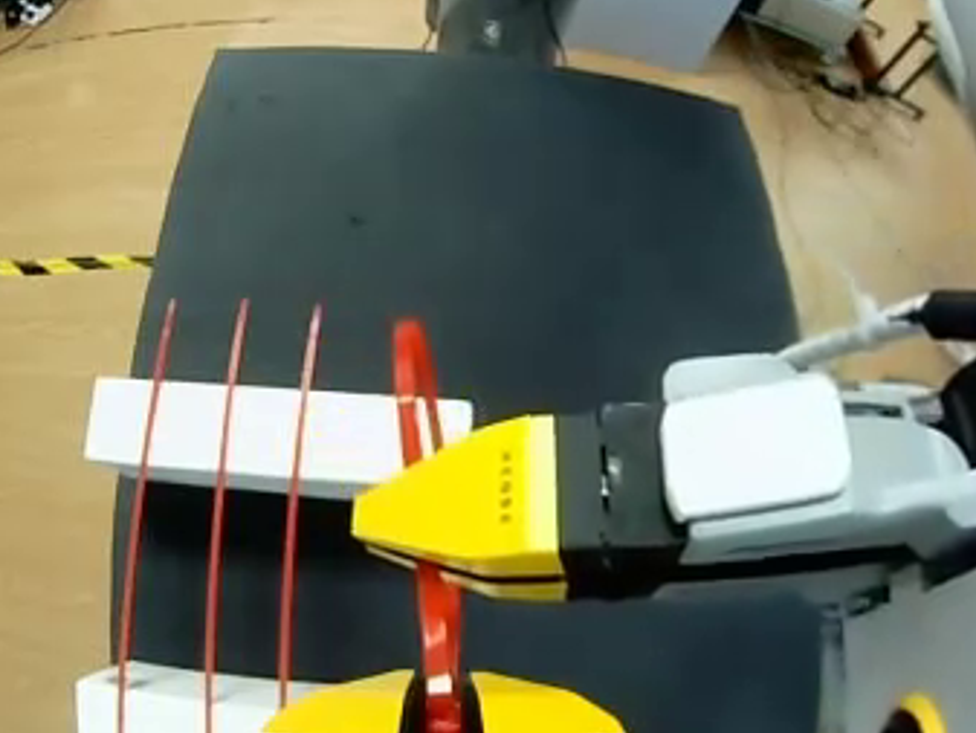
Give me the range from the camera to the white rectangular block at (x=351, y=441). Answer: 41.3 cm
